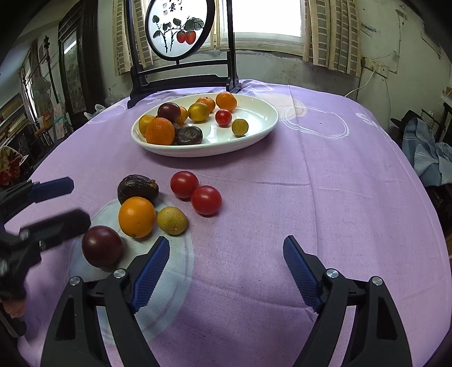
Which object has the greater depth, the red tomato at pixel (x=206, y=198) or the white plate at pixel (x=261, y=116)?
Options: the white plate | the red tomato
the white plate

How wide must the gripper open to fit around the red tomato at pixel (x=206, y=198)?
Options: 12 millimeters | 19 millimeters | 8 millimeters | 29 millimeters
29 millimeters

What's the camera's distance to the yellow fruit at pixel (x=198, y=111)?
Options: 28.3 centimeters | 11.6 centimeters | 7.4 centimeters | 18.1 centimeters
28.3 centimeters

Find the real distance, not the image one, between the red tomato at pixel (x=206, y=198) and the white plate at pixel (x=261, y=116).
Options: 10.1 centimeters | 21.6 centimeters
21.6 centimeters

